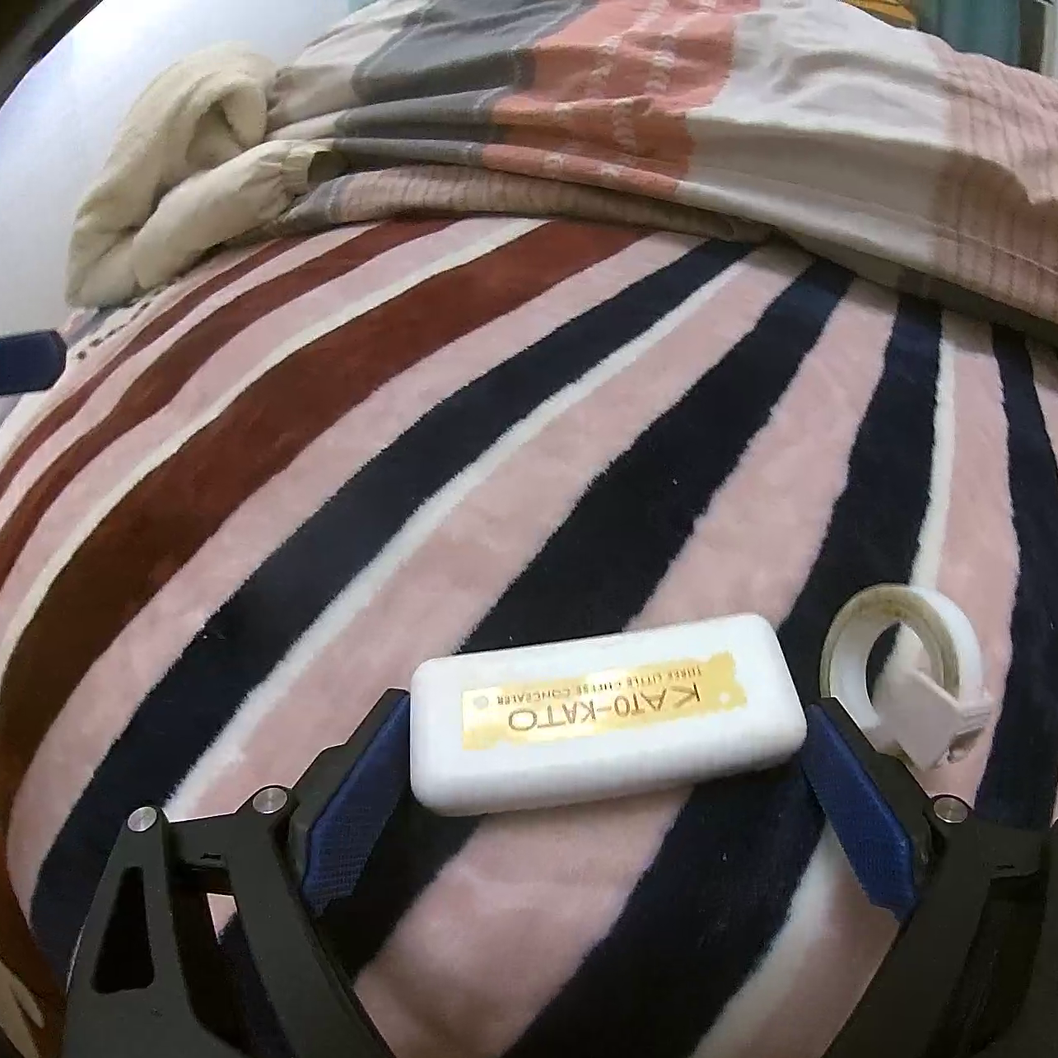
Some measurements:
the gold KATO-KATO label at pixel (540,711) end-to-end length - 2 in
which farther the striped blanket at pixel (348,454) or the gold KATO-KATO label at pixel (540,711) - the striped blanket
